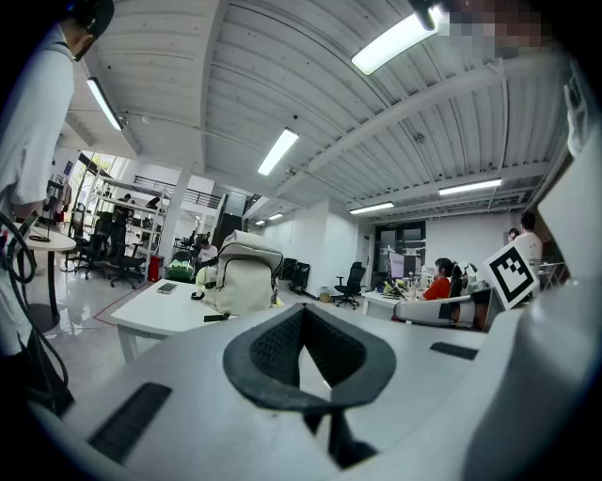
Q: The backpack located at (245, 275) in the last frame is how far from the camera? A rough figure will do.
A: 0.6 metres
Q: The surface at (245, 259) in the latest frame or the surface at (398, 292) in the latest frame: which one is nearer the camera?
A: the surface at (245, 259) in the latest frame
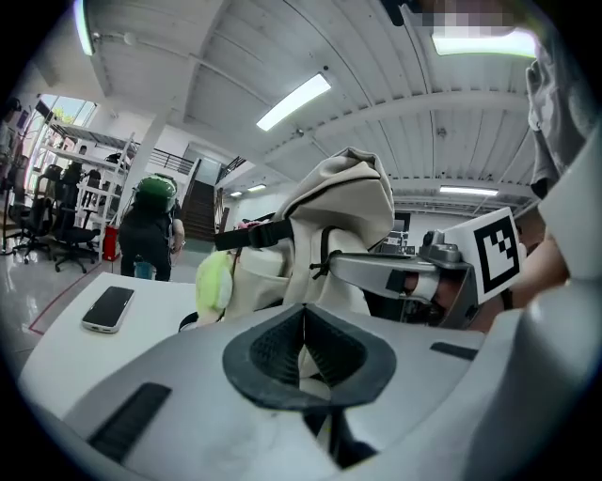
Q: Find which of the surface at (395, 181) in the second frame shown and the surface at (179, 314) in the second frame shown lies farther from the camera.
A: the surface at (395, 181) in the second frame shown
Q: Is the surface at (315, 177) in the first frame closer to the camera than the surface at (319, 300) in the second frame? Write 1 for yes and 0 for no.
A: 0
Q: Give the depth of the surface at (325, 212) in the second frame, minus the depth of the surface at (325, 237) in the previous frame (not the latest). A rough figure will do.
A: -3.5 metres
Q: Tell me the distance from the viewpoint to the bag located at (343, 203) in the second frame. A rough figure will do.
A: 0.2 metres
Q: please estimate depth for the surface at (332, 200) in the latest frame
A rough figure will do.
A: 0.2 metres
